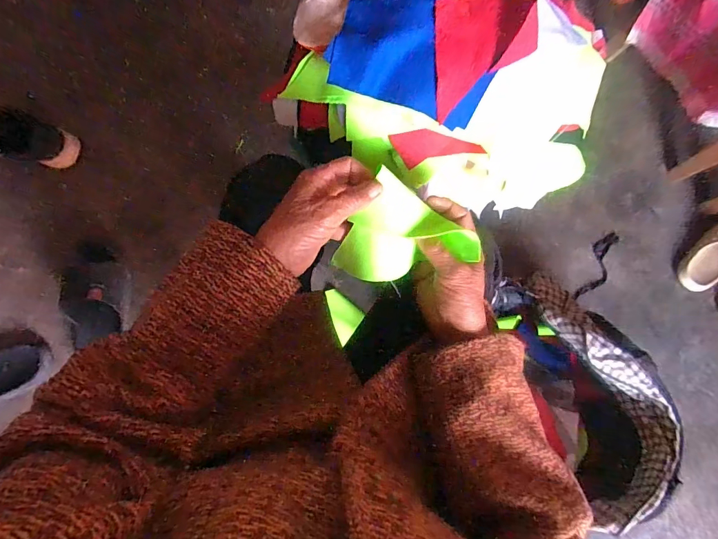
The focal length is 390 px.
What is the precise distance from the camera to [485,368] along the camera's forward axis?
13.75 inches

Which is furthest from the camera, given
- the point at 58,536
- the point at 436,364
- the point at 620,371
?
the point at 620,371

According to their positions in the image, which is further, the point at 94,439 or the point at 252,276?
the point at 252,276

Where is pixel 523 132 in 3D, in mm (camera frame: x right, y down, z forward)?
(175, -145, 417)

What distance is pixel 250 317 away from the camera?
0.311 metres

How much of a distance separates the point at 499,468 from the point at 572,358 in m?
0.533

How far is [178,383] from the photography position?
292 mm

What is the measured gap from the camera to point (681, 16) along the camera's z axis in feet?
2.529

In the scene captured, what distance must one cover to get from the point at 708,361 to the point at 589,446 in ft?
1.371

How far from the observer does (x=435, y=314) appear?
38.1 cm

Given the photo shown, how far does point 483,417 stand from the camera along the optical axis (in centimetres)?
33.8

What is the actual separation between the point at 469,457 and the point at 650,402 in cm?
53.0

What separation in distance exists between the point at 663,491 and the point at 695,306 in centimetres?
47.5

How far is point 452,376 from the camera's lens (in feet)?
1.151

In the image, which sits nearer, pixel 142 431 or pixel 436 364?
pixel 142 431

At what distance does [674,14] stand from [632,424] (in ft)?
2.609

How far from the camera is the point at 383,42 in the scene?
377mm

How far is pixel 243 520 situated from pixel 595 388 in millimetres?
742

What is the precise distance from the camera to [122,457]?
237 millimetres

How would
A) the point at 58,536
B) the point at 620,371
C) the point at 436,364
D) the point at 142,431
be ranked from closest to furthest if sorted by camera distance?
the point at 58,536
the point at 142,431
the point at 436,364
the point at 620,371

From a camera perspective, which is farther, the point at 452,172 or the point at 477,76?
the point at 452,172

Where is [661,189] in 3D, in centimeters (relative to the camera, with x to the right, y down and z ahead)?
(72.8, -19.2, 94.4)

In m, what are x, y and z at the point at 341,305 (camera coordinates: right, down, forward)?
(-0.037, 0.075, 0.821)
